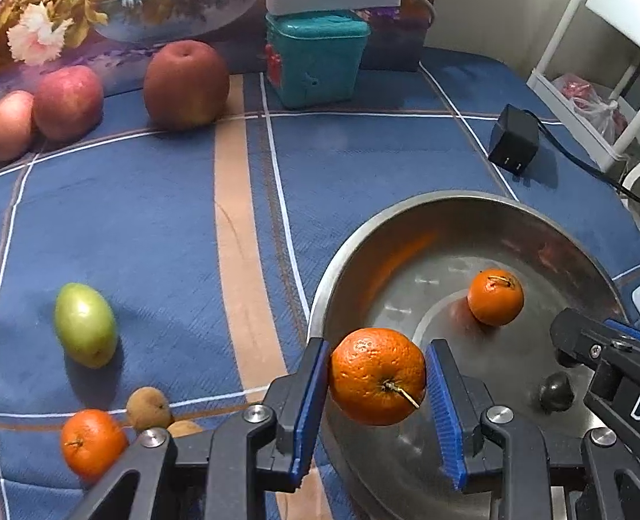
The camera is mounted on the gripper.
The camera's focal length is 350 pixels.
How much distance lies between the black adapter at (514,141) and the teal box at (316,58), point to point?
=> ~0.189 meters.
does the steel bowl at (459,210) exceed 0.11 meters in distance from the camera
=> Yes.
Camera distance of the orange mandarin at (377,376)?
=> ~0.110 meters.
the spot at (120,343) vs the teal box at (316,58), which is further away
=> The teal box at (316,58).
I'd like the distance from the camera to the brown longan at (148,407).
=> ~0.150 meters.
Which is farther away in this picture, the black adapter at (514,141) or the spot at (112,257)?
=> The black adapter at (514,141).
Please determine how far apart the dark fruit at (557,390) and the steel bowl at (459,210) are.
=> ~0.138 meters.
